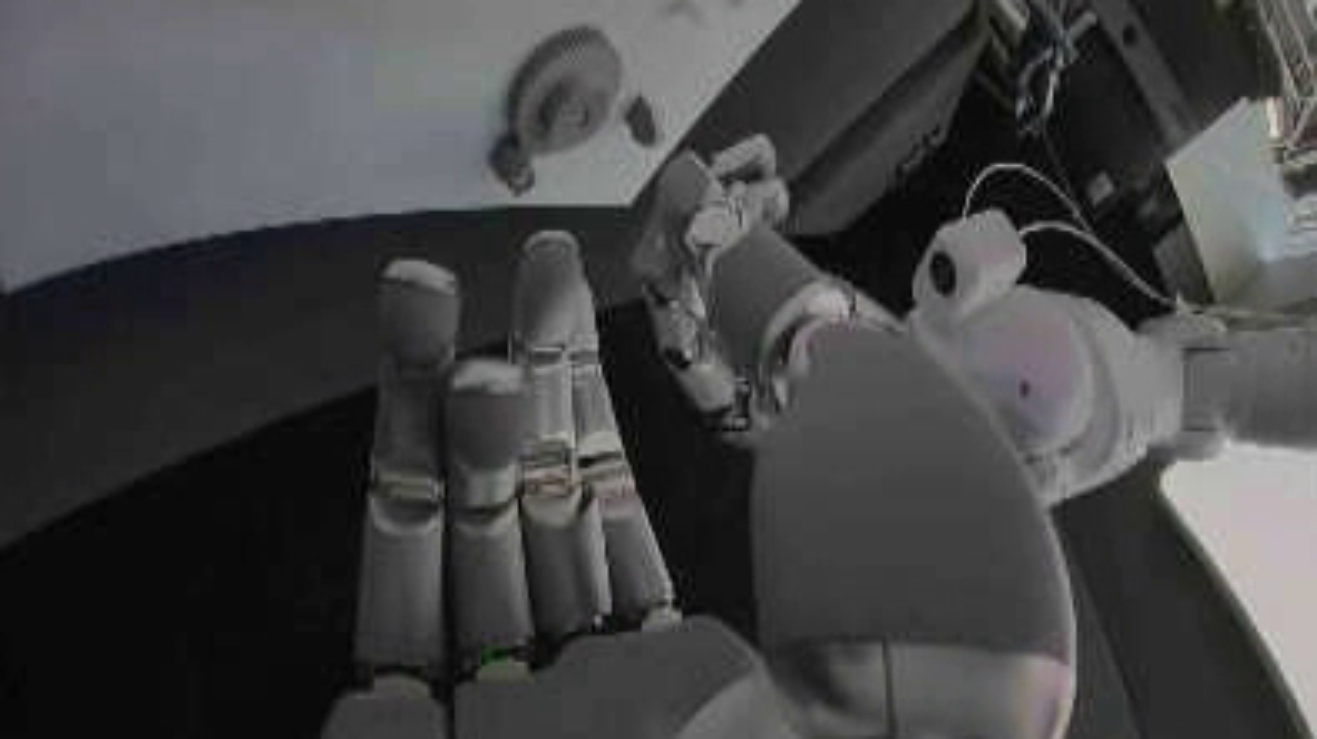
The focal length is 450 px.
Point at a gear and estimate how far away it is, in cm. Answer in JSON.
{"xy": [563, 85], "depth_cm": 18.7}
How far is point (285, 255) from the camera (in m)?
0.157
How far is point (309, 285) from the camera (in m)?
0.183
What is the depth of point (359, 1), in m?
0.103
